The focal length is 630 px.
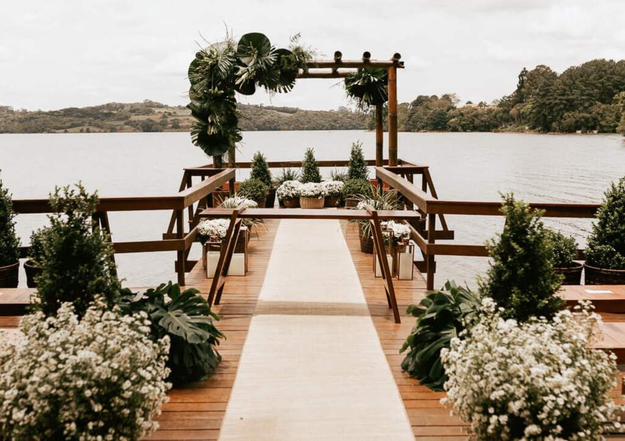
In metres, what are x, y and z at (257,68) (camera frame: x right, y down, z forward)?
(-0.84, -2.33, 9.60)

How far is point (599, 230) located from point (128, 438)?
4979 millimetres

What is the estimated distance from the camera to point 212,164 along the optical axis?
1054 centimetres

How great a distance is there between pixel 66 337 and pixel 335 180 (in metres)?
10.8

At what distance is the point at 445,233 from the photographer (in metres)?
7.75

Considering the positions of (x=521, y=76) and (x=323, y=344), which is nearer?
(x=323, y=344)

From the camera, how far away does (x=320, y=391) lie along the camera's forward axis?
12.1 feet

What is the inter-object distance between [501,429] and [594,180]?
3626 cm

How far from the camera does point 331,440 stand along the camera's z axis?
3117mm

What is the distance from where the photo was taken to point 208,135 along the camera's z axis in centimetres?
963

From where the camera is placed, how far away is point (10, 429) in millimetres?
2561

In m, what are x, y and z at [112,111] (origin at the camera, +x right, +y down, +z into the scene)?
(-9.34, -5.11, 29.31)

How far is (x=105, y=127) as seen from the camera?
2780 centimetres

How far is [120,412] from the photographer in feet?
8.45

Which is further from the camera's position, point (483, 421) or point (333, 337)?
point (333, 337)

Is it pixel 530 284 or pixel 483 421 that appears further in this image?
pixel 530 284

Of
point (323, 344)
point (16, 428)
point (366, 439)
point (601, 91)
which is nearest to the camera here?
point (16, 428)

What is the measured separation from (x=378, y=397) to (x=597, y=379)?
134 centimetres

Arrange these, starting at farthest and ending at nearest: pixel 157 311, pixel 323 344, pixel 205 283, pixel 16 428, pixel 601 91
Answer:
pixel 601 91 → pixel 205 283 → pixel 323 344 → pixel 157 311 → pixel 16 428

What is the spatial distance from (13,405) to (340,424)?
158cm

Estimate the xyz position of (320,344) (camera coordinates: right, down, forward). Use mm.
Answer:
(59, 894, 4527)

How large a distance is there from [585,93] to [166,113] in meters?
30.0

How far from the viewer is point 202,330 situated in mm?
3859
